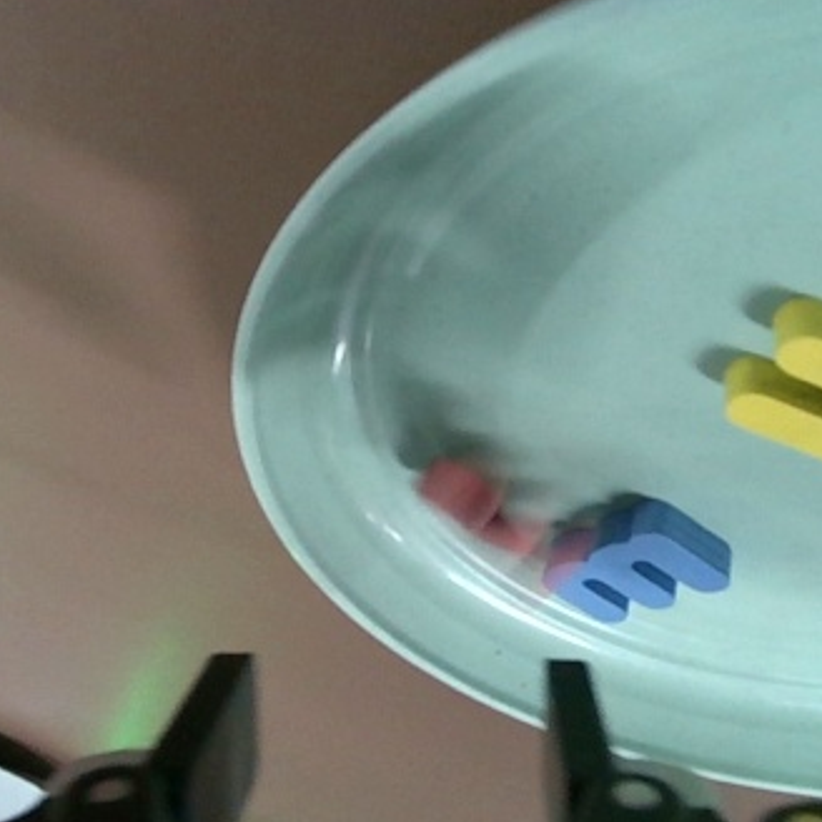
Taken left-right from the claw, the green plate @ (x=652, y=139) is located 3.5 cm to the right.
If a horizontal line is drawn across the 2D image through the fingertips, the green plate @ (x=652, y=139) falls above it.
